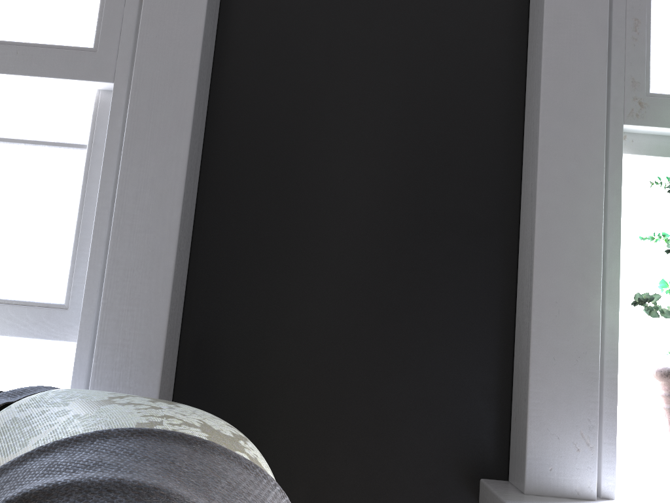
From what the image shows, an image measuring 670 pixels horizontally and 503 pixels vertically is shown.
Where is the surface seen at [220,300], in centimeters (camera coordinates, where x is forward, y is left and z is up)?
(164, 32, -11)

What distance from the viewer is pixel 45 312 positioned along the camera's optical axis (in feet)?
5.18

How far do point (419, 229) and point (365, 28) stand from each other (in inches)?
24.9

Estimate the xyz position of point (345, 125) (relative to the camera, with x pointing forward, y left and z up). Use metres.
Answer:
(1.71, -0.03, 0.40)

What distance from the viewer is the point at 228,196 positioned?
66.1 inches

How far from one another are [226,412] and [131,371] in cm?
29

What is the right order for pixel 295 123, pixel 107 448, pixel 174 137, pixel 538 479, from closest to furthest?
pixel 107 448 < pixel 538 479 < pixel 174 137 < pixel 295 123

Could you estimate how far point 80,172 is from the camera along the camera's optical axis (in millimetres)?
1659

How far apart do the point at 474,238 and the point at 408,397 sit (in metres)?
0.49

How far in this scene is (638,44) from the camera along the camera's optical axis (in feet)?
5.32

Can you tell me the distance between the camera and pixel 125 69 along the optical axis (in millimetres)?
1615

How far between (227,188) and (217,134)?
0.55ft

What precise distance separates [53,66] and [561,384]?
1.61 metres

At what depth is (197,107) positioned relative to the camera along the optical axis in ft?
5.26

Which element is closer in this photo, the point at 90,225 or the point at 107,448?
the point at 107,448

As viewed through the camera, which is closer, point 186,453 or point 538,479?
point 186,453

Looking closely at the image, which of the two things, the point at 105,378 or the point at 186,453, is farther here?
the point at 105,378

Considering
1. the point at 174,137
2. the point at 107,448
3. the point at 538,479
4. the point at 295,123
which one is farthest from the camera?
the point at 295,123

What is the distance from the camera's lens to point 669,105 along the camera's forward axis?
5.24 feet

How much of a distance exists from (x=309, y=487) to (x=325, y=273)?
0.59m

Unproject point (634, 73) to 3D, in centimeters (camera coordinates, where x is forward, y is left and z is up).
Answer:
(161, -83, 53)

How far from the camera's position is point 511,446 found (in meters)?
1.57

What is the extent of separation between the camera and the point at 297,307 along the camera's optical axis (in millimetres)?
1637
